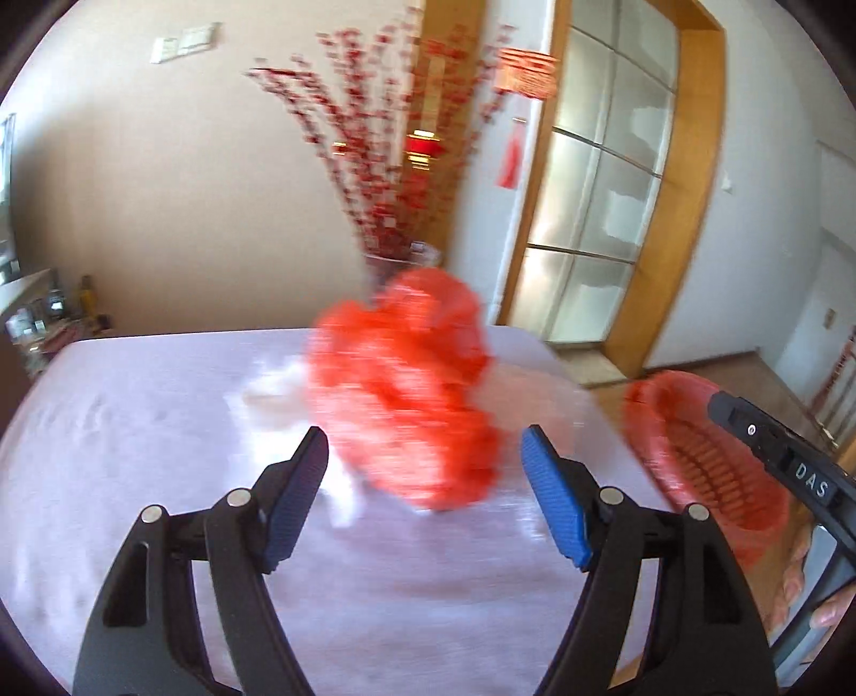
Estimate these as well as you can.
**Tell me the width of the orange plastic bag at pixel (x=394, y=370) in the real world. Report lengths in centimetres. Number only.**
9.8

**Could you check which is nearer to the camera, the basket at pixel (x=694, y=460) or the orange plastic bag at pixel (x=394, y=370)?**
orange plastic bag

